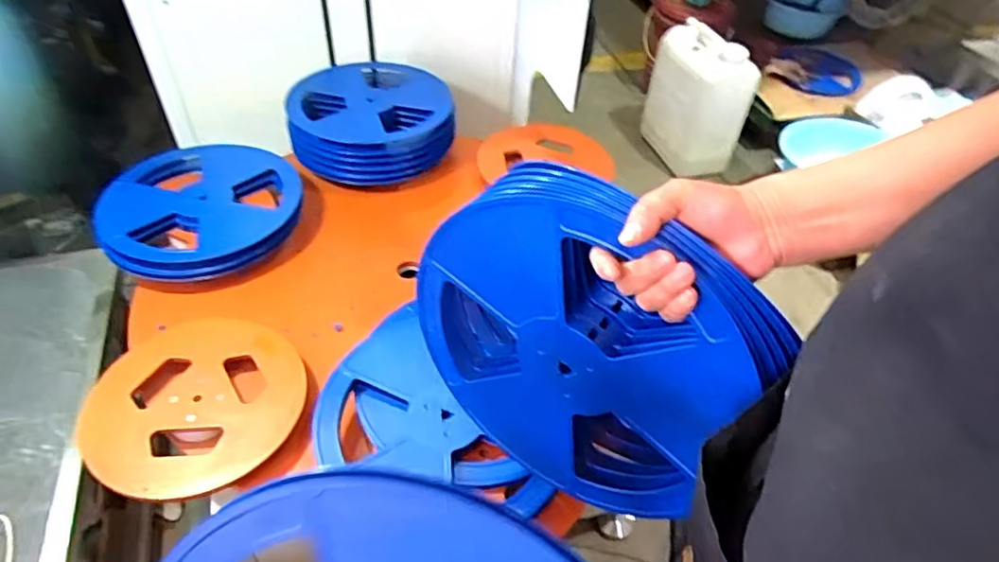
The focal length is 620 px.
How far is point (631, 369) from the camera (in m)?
0.495
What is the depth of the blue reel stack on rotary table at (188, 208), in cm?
107.4
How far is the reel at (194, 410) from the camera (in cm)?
81.9
